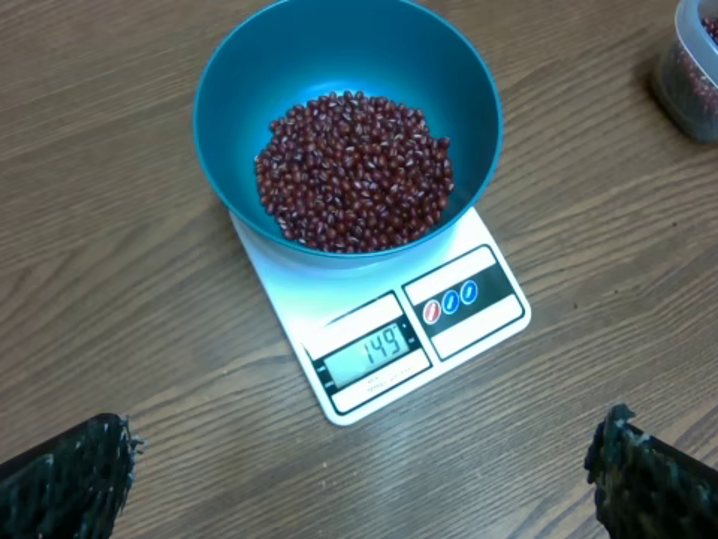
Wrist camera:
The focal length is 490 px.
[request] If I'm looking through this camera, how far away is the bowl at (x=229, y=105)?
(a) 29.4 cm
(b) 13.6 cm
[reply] (a) 29.4 cm
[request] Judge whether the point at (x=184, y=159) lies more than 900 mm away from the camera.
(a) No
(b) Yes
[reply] (a) No
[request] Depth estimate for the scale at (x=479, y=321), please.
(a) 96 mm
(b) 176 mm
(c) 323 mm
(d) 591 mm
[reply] (c) 323 mm
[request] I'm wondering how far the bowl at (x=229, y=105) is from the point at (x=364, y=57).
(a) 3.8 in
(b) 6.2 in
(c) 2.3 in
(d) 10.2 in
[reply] (a) 3.8 in
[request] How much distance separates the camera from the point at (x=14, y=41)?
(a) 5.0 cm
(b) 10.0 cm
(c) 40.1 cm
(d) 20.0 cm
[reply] (c) 40.1 cm
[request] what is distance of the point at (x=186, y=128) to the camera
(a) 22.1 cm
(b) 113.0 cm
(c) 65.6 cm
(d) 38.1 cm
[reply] (d) 38.1 cm
